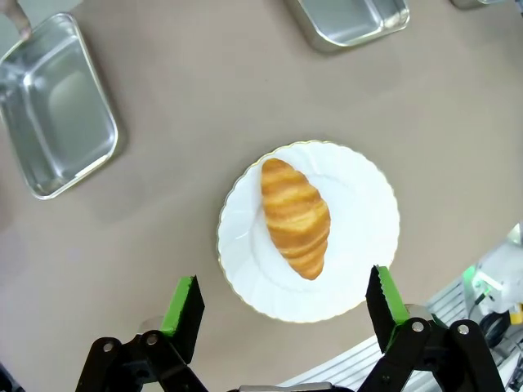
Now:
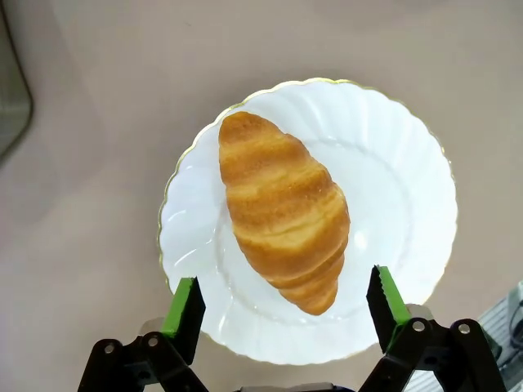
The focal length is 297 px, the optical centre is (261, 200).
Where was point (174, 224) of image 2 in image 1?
[228, 220]
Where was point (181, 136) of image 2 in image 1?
[234, 169]
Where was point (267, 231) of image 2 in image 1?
[288, 221]
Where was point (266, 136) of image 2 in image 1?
[288, 171]
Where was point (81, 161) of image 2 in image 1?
[165, 179]
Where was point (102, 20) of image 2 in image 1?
[185, 90]
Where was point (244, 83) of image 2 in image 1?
[272, 140]
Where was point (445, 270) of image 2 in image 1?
[395, 256]
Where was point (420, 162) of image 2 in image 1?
[372, 187]
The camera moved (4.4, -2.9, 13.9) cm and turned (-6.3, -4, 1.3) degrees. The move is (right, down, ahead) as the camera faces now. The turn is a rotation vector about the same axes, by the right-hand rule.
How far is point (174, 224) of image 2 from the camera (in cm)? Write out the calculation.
Same point in image 1: (228, 220)
Lens distortion: small
Without the rotation = (228, 220) rotated by (6.3, 4, -1.3) degrees = (249, 188)
Disparity in x = 249 - 174 = 75 px
Pixels from centre = 249 - 261 = -12 px
Depth = (focal length · move right - pixels from centre · move ahead) / disparity = (297 · 4.4 - (-12) · 13.9) / 75 = (1306.8 - (-166.8)) / 75 = 1473.6 / 75 = 19.6 cm
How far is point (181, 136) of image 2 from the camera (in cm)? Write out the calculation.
Same point in image 1: (234, 169)
Lens distortion: small
Without the rotation = (234, 169) rotated by (6.3, 4, -1.3) degrees = (253, 136)
Disparity in x = 253 - 181 = 72 px
Pixels from centre = 253 - 261 = -8 px
Depth = (focal length · move right - pixels from centre · move ahead) / disparity = (297 · 4.4 - (-8) · 13.9) / 72 = (1306.8 - (-111.2)) / 72 = 1418 / 72 = 19.7 cm
